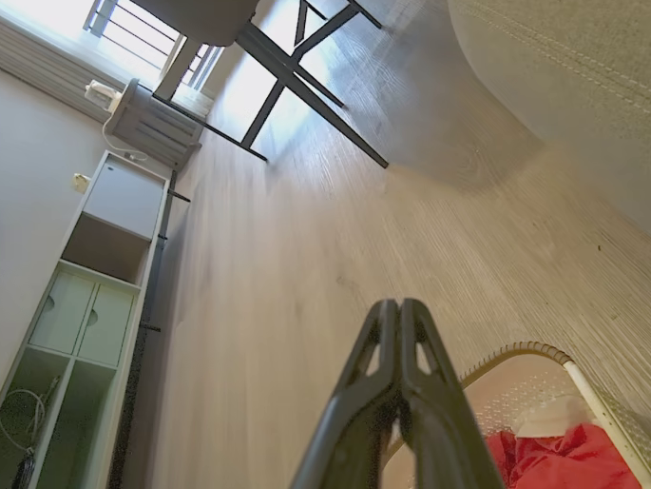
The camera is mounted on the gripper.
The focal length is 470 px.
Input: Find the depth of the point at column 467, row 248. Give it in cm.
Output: I'd estimate 74 cm.
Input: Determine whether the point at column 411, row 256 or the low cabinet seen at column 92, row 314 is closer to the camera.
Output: The point at column 411, row 256.
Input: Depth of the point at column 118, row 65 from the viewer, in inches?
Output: That's 140 in.
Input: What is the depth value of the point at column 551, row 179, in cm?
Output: 64 cm.
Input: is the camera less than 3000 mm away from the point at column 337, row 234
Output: yes
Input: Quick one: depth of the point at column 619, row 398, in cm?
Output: Roughly 45 cm.
